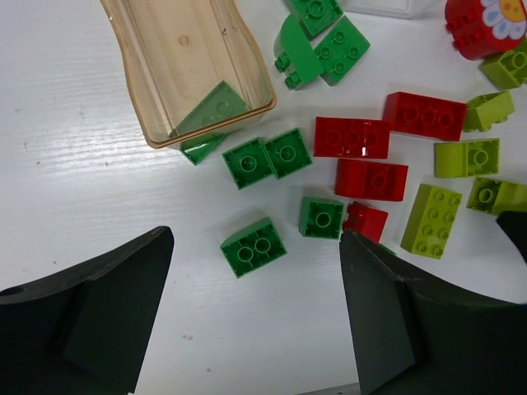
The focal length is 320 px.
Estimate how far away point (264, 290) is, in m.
0.299
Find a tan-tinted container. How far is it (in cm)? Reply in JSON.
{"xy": [198, 80], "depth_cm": 25.9}
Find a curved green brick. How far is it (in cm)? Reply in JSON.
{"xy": [471, 158], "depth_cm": 28.4}
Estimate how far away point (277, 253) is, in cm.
27.3
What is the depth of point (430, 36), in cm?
27.8
